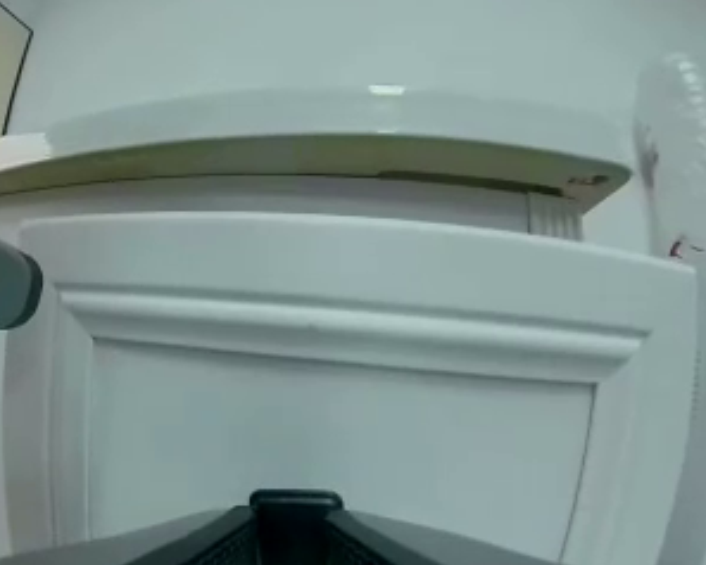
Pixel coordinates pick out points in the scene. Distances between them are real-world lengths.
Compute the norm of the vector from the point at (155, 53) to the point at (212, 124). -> 0.986 metres
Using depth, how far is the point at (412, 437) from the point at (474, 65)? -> 0.979 metres
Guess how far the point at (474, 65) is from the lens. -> 0.846 metres
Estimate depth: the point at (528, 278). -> 0.131 metres
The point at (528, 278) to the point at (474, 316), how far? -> 0.026 metres
